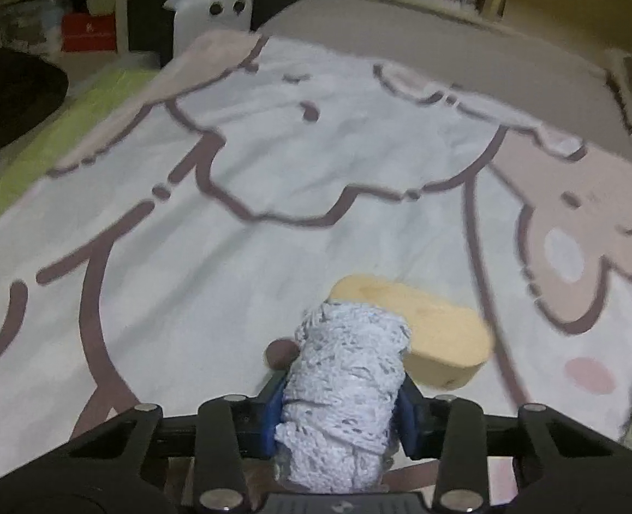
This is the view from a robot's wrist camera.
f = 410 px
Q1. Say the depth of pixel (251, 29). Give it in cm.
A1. 95.0 centimeters

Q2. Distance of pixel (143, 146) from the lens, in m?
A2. 0.295 meters

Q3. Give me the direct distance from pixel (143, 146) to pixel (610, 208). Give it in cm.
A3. 47.4 centimeters

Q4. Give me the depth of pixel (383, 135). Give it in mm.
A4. 369 millimeters

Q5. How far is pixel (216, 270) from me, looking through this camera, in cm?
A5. 22.6 centimeters

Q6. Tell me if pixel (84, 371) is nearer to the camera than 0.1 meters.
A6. no

